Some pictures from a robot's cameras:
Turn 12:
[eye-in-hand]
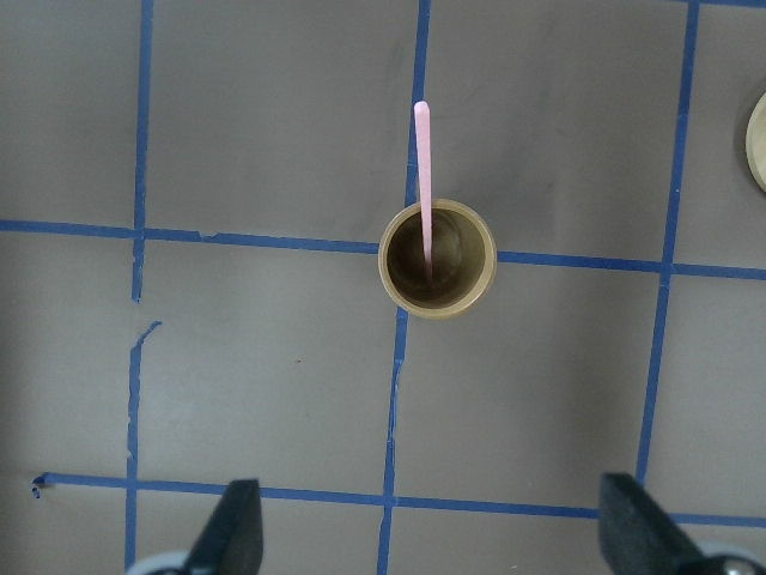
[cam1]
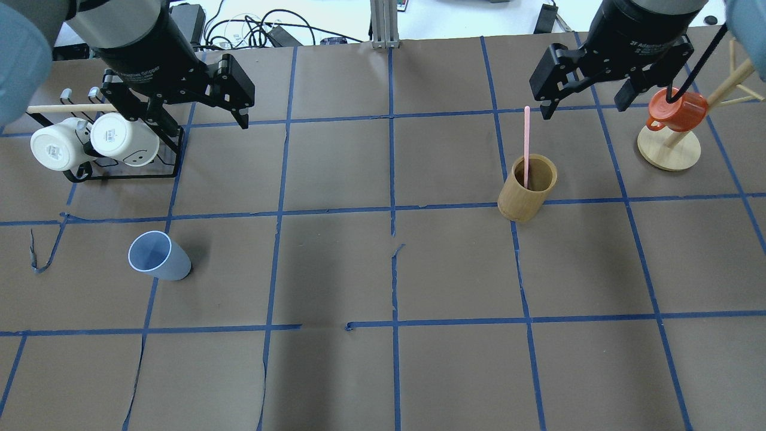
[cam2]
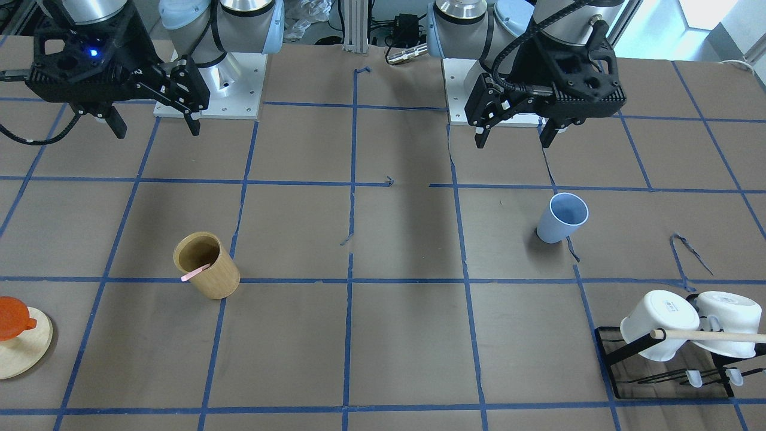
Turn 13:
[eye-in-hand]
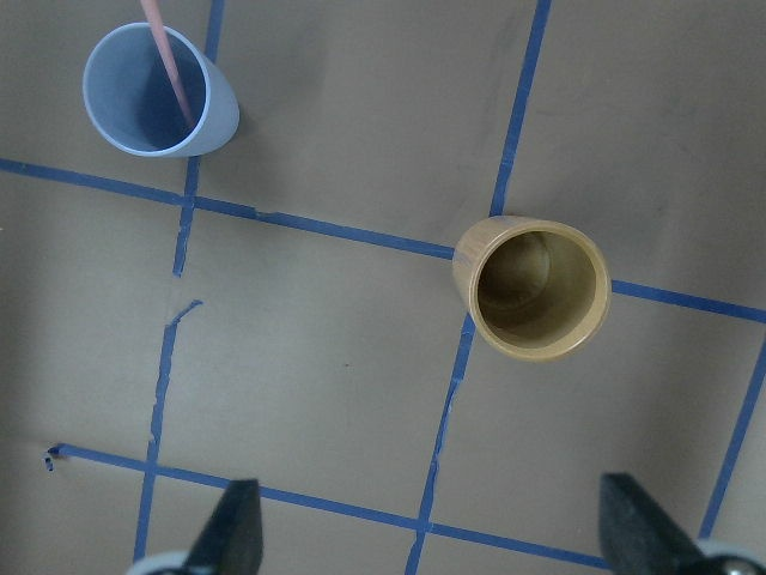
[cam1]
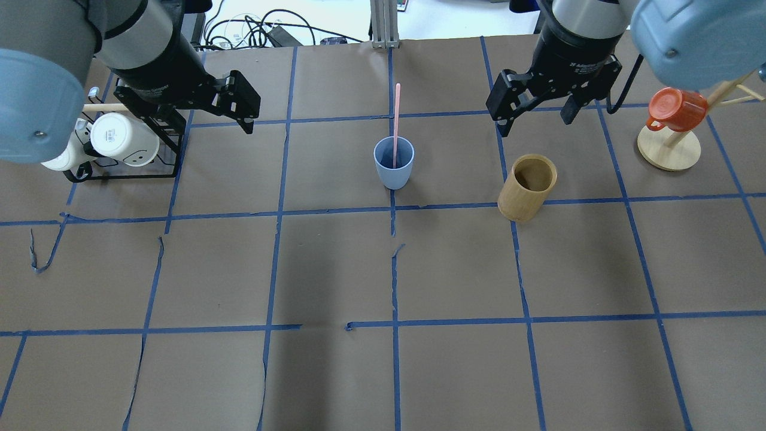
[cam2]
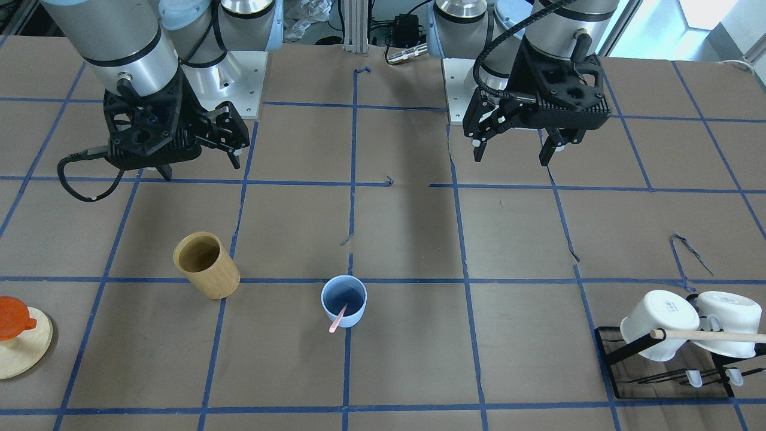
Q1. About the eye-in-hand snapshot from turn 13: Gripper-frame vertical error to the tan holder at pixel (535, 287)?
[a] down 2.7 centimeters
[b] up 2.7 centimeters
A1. [b]

